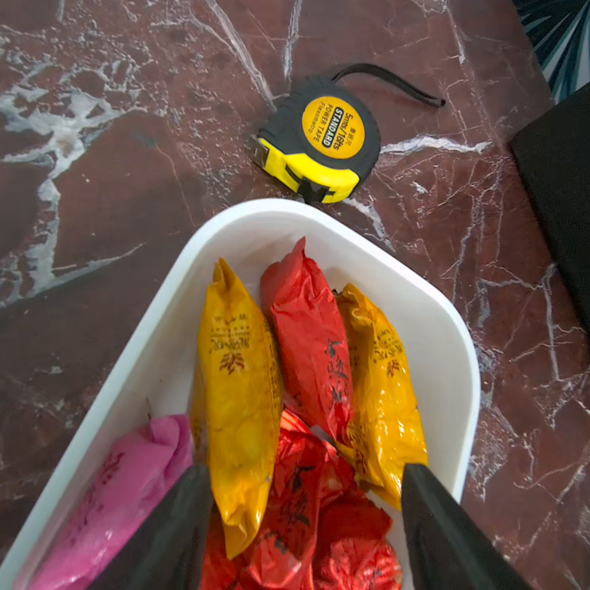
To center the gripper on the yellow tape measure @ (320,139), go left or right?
right
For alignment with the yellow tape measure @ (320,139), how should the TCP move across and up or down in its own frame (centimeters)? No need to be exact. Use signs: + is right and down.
[1, -7]
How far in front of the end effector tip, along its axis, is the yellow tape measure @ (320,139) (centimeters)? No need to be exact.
16
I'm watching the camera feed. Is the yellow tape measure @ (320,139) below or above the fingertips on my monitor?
above
